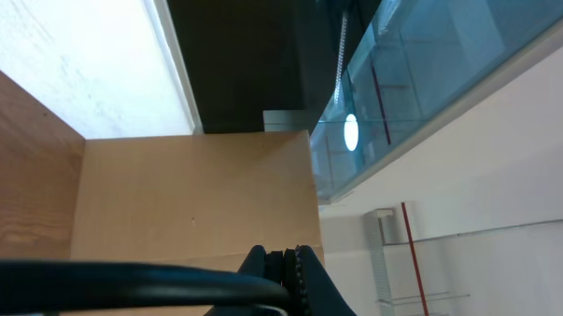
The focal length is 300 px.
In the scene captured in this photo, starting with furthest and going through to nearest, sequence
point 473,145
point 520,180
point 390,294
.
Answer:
point 390,294 → point 520,180 → point 473,145

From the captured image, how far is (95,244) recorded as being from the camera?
3.016 ft

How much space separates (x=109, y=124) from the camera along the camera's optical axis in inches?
36.68

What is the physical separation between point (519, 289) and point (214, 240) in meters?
2.131

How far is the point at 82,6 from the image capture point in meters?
0.520

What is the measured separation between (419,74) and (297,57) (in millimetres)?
795

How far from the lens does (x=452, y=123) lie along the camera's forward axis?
1.166 metres

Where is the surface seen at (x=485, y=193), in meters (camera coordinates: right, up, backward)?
(1.315, -0.230, -1.945)

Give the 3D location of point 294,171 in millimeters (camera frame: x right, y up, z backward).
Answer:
(45, -45, -1057)

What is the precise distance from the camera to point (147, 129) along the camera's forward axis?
38.84 inches

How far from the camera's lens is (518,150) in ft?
4.876

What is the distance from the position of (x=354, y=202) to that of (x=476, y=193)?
1.010 meters

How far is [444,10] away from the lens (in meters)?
1.093

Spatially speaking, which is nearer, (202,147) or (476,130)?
(202,147)

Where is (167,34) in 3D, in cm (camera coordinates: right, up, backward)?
(-23.2, 25.2, -61.2)

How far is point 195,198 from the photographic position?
3.259ft

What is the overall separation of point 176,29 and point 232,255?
0.666 meters

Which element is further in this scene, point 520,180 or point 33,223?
point 520,180

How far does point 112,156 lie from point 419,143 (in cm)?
123.3

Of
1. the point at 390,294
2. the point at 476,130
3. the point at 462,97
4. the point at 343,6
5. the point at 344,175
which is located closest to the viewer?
the point at 343,6

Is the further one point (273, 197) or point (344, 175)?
point (344, 175)

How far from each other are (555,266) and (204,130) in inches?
81.21

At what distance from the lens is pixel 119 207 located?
0.960m
